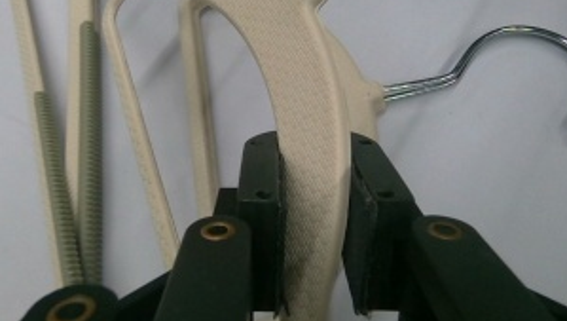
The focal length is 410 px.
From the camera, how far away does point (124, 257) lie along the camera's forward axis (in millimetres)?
158

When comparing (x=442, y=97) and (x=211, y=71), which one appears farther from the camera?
(x=211, y=71)

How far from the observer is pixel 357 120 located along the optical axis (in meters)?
0.143

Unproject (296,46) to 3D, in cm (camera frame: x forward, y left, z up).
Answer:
(9.0, -0.3, 2.5)

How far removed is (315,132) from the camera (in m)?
0.089

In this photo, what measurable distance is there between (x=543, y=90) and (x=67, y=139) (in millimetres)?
196

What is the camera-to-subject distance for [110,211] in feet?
0.544

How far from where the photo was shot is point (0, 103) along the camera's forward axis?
0.196 metres

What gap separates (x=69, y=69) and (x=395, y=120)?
0.154 m

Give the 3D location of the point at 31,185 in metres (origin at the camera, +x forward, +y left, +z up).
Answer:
(0.176, 0.111, -0.011)

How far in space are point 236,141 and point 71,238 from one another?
75 mm

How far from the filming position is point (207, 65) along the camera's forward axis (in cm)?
18.4

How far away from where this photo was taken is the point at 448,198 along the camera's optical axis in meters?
0.147

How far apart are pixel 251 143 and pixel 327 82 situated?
0.077 feet

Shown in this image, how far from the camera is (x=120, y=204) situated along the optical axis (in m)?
0.166

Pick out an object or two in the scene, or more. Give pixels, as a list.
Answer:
- cream hanger [294, 75]

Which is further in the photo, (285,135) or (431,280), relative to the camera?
(285,135)

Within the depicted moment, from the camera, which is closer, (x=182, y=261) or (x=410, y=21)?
(x=182, y=261)
